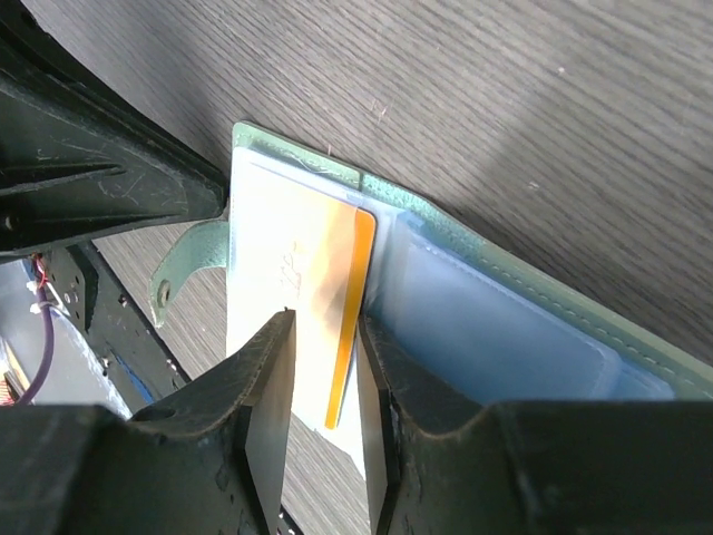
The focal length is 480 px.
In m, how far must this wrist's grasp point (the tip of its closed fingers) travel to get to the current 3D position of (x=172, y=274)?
0.077

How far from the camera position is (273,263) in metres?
0.168

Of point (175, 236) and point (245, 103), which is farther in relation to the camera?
point (175, 236)

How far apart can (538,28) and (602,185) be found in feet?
0.110

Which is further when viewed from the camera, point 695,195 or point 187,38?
point 187,38

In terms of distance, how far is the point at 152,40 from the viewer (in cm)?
18.6

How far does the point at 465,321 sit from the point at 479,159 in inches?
1.63

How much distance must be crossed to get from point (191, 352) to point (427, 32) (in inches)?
8.00

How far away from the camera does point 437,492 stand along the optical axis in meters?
0.053

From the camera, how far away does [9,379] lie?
27.45 inches

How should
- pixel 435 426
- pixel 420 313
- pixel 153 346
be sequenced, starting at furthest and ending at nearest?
pixel 153 346 > pixel 420 313 > pixel 435 426

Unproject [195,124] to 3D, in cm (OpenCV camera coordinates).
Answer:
(-6.3, -5.6, 18.4)

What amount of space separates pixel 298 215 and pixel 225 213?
4.6 cm

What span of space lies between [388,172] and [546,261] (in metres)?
0.047

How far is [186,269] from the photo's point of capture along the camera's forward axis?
0.196 metres

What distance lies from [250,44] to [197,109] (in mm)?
41

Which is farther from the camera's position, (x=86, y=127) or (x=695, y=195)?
(x=86, y=127)

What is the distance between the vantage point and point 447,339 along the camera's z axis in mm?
132

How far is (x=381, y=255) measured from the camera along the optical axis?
0.139 meters

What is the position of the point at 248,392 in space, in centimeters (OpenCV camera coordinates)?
(-1.9, 2.2, 8.4)

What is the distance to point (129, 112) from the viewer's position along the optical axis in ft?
0.519

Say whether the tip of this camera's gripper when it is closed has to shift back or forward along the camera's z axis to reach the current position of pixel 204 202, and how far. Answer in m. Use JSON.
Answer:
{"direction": "forward", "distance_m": 0.022}

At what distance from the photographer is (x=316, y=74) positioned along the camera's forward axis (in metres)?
0.137

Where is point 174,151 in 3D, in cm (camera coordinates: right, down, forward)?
(-6.4, -4.1, 16.4)

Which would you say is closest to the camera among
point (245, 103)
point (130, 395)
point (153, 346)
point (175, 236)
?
point (245, 103)

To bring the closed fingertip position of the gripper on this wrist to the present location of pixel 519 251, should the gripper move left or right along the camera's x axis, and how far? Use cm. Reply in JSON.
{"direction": "right", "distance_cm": 4.9}

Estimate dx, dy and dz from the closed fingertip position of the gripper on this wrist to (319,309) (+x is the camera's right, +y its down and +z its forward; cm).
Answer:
(-0.2, -0.4, 1.1)
